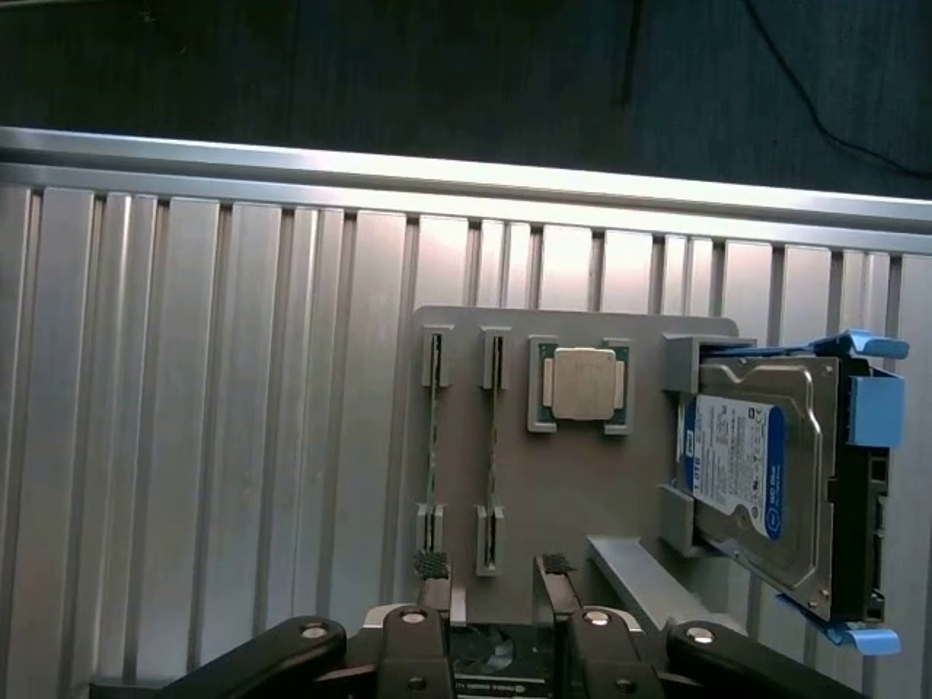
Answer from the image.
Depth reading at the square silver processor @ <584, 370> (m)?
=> About 0.346 m
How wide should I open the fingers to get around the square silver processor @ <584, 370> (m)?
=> About 0.038 m
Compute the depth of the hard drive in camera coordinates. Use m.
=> About 0.239 m
